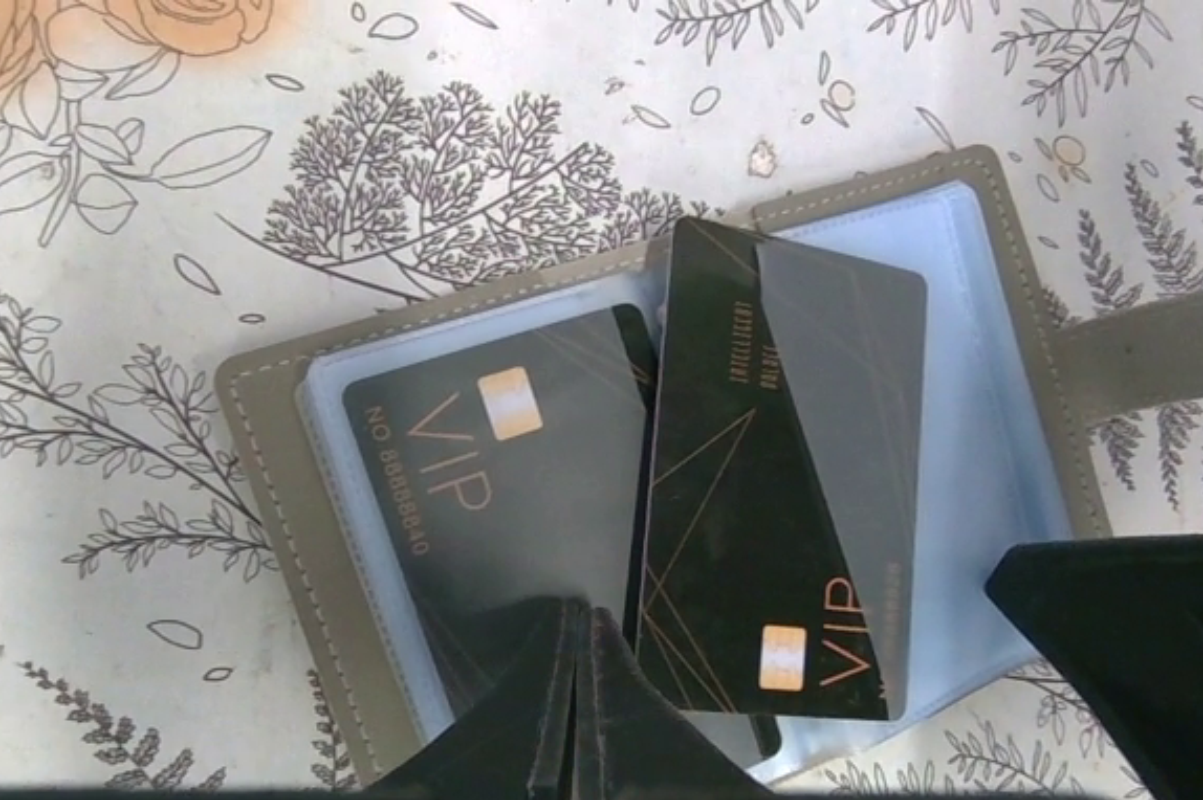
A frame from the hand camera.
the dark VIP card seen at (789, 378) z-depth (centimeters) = 16.0
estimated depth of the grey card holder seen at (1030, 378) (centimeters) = 18.0
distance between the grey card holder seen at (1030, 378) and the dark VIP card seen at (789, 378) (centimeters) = 5.7
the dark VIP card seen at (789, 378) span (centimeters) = 8.3
